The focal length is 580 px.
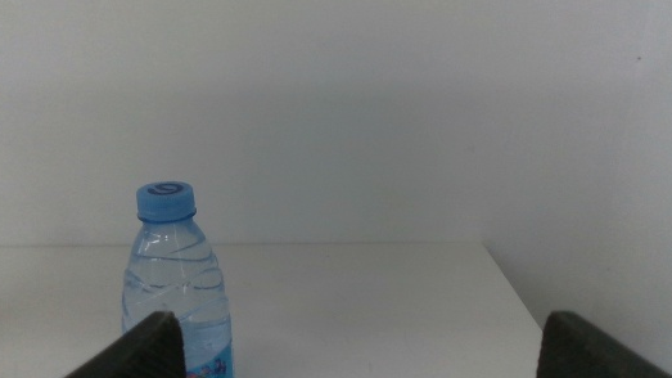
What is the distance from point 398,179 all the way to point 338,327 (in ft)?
0.658

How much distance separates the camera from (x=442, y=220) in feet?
2.138

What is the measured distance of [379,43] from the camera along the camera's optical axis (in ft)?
1.901

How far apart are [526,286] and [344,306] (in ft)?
0.890

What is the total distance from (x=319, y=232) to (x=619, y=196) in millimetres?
330

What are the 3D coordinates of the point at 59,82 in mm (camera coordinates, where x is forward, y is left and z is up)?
(574, 273, 105)

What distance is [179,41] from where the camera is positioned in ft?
1.861

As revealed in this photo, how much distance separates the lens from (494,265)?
61.0 cm

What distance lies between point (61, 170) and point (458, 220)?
1.412ft

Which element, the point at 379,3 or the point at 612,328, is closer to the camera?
the point at 379,3

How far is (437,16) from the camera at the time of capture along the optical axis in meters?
0.575

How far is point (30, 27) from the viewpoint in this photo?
555 millimetres

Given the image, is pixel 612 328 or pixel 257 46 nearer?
pixel 257 46

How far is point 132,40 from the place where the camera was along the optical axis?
1.851 feet

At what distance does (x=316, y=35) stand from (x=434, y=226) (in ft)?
0.808

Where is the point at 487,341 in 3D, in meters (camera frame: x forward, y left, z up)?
(0.477, -0.124, -0.125)

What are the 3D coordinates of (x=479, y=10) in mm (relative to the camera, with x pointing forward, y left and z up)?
(576, -140, 173)

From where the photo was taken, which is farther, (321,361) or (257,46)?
(257,46)

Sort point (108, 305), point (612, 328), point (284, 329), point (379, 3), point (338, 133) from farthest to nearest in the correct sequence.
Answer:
point (612, 328) → point (338, 133) → point (379, 3) → point (108, 305) → point (284, 329)

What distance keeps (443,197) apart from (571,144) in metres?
0.144

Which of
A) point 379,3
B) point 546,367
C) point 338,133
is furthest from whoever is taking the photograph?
point 338,133

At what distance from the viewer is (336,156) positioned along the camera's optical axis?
2.027 ft

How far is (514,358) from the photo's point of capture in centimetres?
45.5
